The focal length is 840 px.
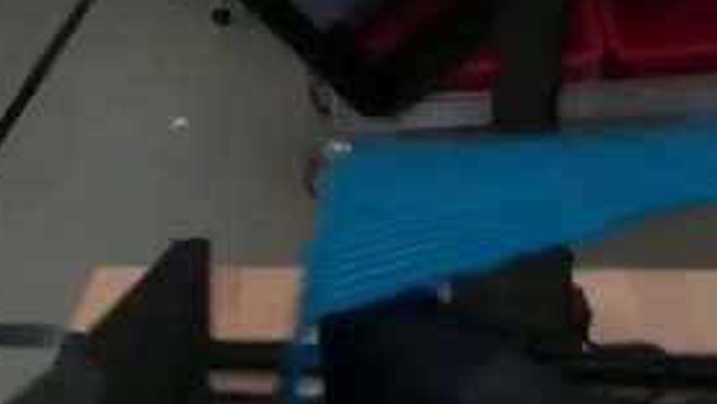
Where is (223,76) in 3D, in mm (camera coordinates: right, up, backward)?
(-437, 404, -2659)

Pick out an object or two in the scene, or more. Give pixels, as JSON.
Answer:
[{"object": "stretched blue strip", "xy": [578, 190]}]

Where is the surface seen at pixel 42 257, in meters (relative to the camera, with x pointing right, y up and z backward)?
(-0.780, -0.142, -1.989)

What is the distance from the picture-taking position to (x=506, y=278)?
0.578m

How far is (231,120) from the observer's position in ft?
8.018

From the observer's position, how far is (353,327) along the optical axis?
94mm

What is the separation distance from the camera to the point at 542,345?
1.932 feet

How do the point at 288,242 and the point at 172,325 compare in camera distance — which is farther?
the point at 288,242

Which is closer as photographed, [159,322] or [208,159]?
[159,322]

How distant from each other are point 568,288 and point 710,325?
0.230 meters

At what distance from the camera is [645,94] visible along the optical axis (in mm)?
1998

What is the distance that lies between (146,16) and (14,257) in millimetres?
1340

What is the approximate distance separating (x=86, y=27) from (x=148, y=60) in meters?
0.426

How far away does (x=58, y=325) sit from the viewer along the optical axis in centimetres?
180.8

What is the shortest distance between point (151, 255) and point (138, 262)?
0.037 metres

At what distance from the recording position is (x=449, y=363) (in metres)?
0.075

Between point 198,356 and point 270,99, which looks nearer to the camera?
point 198,356

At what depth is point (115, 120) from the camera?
2486 millimetres
